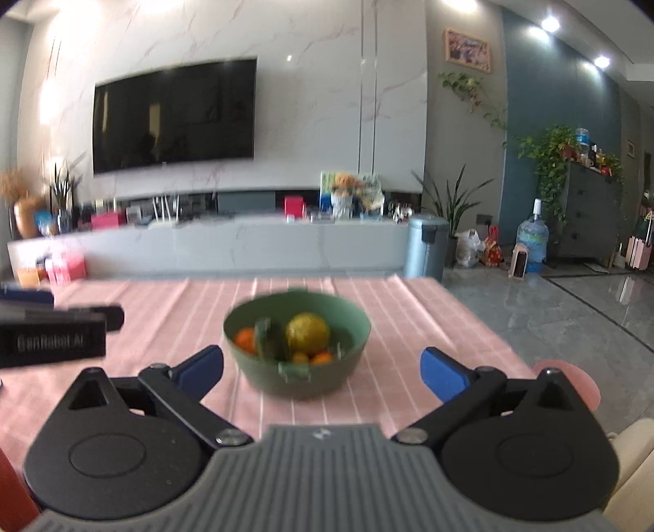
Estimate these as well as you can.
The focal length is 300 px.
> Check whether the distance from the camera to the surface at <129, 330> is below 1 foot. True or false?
false
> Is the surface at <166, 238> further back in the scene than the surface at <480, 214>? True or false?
false
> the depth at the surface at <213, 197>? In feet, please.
6
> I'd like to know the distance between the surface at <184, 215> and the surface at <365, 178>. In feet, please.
4
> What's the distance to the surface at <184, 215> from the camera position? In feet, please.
6
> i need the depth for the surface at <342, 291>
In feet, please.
2
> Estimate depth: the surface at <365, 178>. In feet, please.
6
